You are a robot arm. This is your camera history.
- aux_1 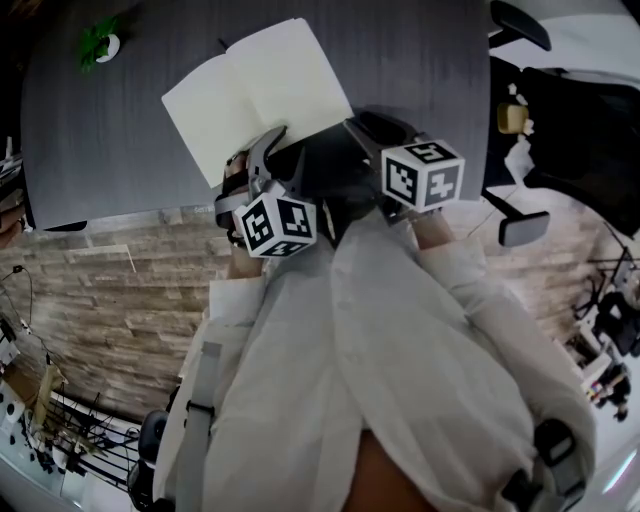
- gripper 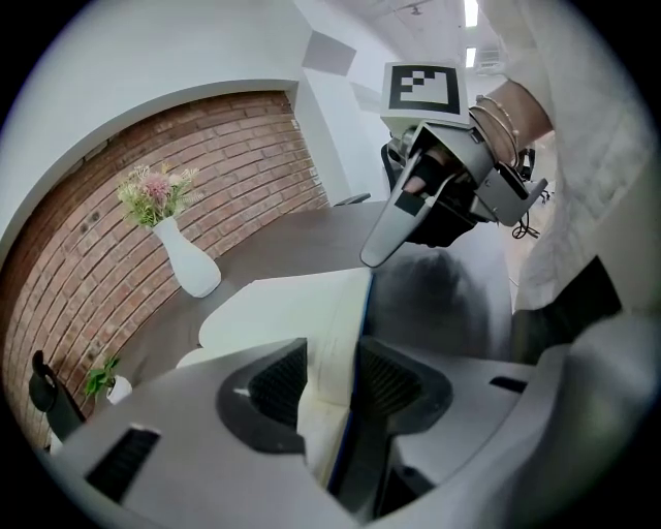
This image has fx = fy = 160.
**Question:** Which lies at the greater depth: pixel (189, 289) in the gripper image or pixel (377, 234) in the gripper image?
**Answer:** pixel (189, 289) in the gripper image

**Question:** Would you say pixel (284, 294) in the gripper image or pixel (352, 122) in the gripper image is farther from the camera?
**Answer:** pixel (352, 122) in the gripper image

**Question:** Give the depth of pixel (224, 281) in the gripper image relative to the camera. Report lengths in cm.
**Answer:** 34.6

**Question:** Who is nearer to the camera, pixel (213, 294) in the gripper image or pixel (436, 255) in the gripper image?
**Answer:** pixel (436, 255) in the gripper image

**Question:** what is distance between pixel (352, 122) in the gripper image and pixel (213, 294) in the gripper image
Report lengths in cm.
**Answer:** 110.3

